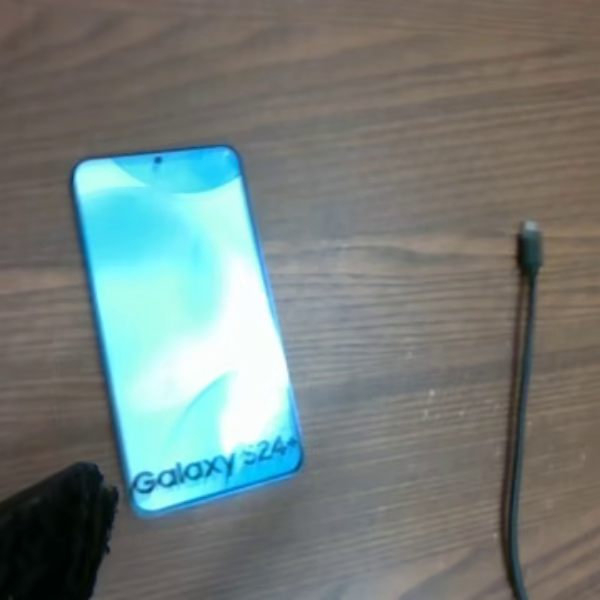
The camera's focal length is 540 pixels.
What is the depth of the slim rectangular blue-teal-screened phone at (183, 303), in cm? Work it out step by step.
Actual span ≈ 15.5 cm
Edge pixels: (153, 153), (221, 493)
Span in pixels = sqrt((221 - 153)^2 + (493 - 153)^2) = 347 px
Distance = focal length * actual span / span in pixels = 540 * 15.5 / 347 = 24.1 cm
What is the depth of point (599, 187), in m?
0.338
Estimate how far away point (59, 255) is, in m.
0.236
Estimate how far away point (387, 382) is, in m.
0.274
